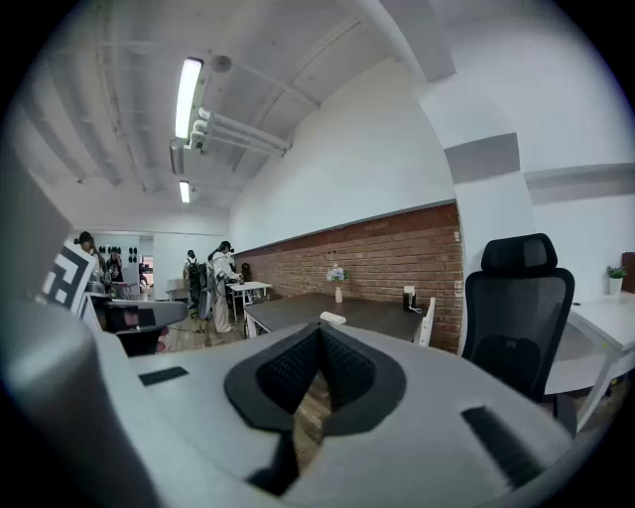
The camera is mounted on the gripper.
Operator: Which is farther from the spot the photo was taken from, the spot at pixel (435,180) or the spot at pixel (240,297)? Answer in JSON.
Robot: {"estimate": "spot at pixel (240,297)"}
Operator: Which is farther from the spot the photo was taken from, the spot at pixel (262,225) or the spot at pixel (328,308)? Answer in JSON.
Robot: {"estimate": "spot at pixel (262,225)"}
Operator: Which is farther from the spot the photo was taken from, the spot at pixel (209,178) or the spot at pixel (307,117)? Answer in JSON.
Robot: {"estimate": "spot at pixel (209,178)"}
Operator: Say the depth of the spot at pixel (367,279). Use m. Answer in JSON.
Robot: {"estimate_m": 1.23}
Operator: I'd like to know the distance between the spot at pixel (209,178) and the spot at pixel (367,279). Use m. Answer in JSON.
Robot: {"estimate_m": 3.85}
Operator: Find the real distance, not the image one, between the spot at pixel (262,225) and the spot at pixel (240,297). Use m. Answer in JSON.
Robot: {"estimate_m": 1.56}
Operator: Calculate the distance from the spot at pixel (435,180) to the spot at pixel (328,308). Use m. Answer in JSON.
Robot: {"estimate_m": 1.13}
